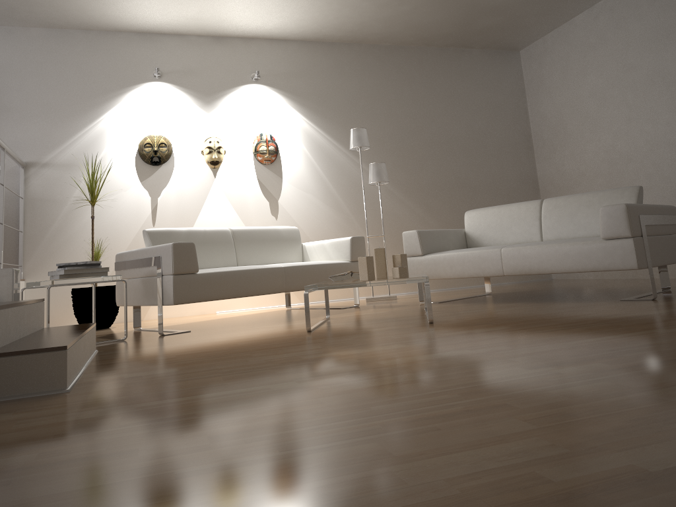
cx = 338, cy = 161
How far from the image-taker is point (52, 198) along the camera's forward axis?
5255 millimetres

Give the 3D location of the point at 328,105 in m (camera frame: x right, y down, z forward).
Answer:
(-0.10, -0.60, 6.27)

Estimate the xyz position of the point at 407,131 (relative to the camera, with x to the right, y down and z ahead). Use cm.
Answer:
(78, -33, 651)

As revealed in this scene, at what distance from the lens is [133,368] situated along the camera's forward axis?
238 centimetres

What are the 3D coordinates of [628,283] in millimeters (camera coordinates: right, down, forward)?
(2511, 1058, 4993)

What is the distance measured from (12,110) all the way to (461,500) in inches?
219

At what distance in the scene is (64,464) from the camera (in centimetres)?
115

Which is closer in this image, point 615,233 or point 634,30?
point 615,233

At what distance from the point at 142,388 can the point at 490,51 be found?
612 centimetres

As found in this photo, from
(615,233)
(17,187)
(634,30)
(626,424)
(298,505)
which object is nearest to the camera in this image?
(298,505)

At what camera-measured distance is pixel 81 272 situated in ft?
11.6

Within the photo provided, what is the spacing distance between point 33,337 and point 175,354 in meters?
0.61

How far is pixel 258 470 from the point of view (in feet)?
3.36

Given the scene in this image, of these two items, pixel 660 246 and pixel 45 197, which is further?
pixel 45 197

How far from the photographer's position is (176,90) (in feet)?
19.0

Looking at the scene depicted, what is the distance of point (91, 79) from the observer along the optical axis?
556 cm

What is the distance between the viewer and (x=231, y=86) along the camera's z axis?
19.6ft

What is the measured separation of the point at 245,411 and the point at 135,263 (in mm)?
2825

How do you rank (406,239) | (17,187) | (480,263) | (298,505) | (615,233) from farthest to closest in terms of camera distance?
(17,187)
(406,239)
(480,263)
(615,233)
(298,505)

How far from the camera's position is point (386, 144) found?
252 inches

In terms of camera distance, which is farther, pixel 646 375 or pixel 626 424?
pixel 646 375

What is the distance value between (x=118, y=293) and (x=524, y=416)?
11.9ft

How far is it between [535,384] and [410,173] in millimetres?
4937
